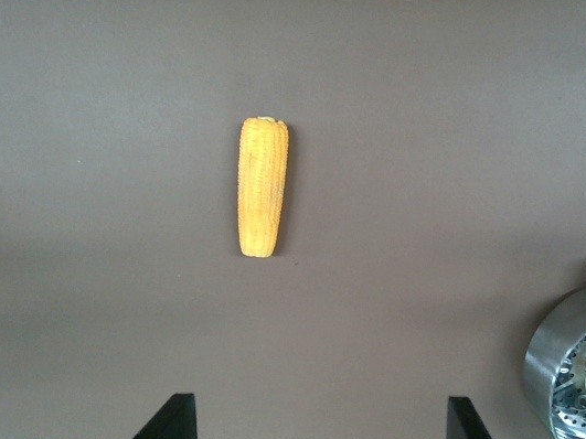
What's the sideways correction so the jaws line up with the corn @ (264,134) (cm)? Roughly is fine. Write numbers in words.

left: eight centimetres

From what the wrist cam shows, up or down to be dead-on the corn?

up

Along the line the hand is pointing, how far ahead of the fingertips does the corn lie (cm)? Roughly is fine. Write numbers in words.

thirty-one centimetres

